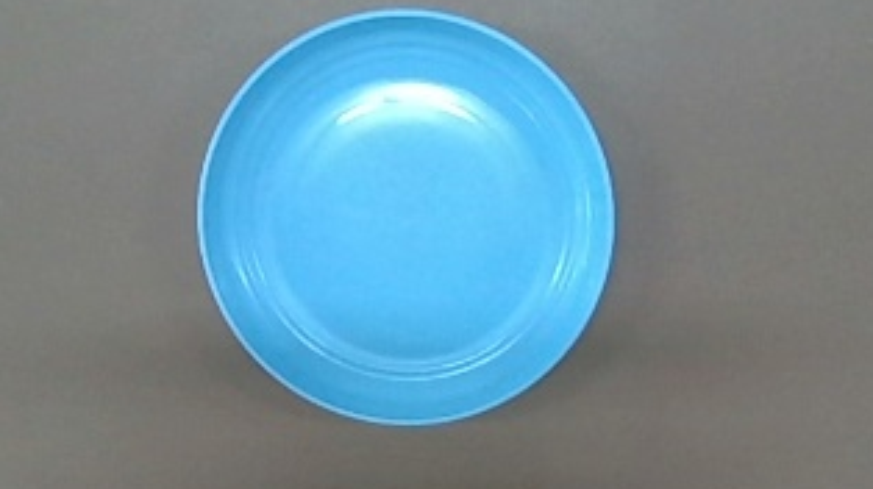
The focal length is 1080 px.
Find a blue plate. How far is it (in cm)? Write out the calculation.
Position in the image: (407, 198)
Edge pixels: (198, 218), (613, 218)
Span in pixels = 613 - 198 = 415 px
True span ~ 19.7 cm
Distance from the camera = focal length * true span / span in pixels = 1080 * 19.7 / 415 = 51.3 cm
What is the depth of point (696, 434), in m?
0.56
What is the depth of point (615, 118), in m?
0.52
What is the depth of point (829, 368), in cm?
55.3
